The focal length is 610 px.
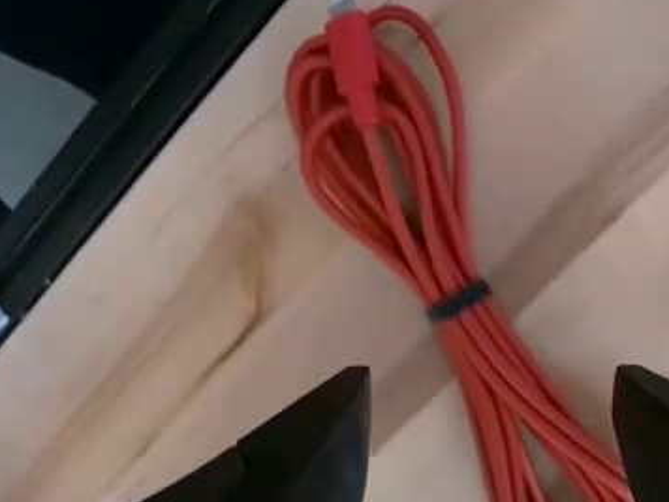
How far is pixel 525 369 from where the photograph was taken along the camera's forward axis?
0.425 feet

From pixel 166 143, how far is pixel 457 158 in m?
0.075

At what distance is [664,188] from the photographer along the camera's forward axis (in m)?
0.126

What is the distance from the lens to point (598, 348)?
132 millimetres

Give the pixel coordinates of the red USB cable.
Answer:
(461,350)

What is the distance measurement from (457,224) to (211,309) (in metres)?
0.068

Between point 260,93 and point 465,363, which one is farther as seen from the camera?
point 260,93

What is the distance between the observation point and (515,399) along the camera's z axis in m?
0.127

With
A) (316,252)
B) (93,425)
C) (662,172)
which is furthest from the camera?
(93,425)

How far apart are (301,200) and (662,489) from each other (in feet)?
0.338

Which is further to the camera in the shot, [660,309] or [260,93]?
[260,93]

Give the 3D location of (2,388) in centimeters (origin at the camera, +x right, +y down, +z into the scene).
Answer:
(-8.9, 3.8, 18.2)

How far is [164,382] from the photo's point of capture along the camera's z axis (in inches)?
6.57

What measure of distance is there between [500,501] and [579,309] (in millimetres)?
47

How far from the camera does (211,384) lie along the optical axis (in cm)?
16.3

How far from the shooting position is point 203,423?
164 millimetres

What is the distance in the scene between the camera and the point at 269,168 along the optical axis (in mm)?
155

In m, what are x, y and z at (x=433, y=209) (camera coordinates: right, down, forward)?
(0.022, -0.009, 0.133)
